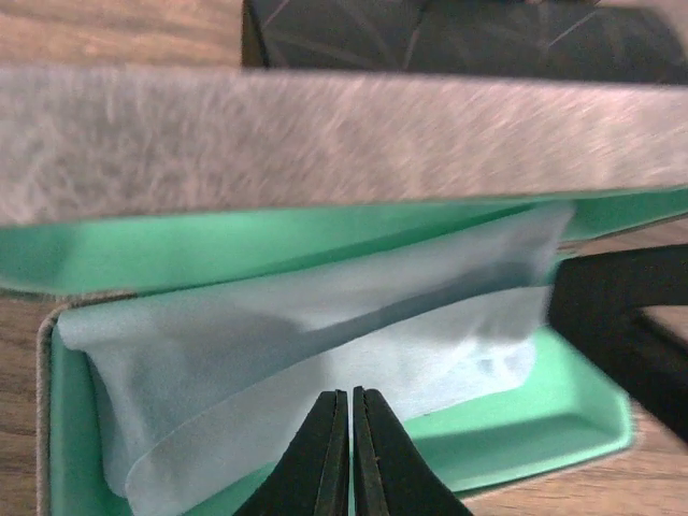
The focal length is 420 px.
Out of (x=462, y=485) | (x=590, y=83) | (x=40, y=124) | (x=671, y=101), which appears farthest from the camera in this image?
(x=590, y=83)

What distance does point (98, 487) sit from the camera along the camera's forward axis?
9.5 centimetres

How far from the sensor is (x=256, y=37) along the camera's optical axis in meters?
0.106

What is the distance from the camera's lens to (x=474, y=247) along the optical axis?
11.6 cm

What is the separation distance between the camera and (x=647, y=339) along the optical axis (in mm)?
78

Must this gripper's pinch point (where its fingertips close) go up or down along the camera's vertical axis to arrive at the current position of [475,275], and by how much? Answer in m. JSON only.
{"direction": "up", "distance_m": 0.031}

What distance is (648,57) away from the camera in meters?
0.148

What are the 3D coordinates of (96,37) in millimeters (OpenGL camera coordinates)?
(-79, 70, -130)

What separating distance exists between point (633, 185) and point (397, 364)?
73 millimetres

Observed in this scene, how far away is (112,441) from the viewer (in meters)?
0.099

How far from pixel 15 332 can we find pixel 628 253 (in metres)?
0.140

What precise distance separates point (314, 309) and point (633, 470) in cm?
13.1

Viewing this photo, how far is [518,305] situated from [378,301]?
45 millimetres

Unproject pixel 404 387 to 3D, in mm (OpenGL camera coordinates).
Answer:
(16, -36, -119)

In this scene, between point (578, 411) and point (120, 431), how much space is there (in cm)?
13.6

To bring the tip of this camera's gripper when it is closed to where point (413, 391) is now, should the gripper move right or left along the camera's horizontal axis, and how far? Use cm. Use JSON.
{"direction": "right", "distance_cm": 1.8}

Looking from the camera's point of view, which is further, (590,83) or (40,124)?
(590,83)

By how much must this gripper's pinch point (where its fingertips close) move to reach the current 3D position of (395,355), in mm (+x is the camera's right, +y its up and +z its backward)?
(12, 9, -21)

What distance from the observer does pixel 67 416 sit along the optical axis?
91 millimetres

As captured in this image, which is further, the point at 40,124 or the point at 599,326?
the point at 599,326

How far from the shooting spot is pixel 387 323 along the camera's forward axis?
0.390 ft

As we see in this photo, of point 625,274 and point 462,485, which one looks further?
point 462,485

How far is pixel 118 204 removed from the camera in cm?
4.0

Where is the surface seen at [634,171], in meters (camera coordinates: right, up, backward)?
(0.043, 0.014, -0.063)

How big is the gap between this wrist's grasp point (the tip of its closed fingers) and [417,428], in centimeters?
4.0

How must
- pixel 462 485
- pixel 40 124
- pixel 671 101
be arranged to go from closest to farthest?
pixel 40 124 < pixel 671 101 < pixel 462 485

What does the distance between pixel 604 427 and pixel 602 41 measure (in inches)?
5.07
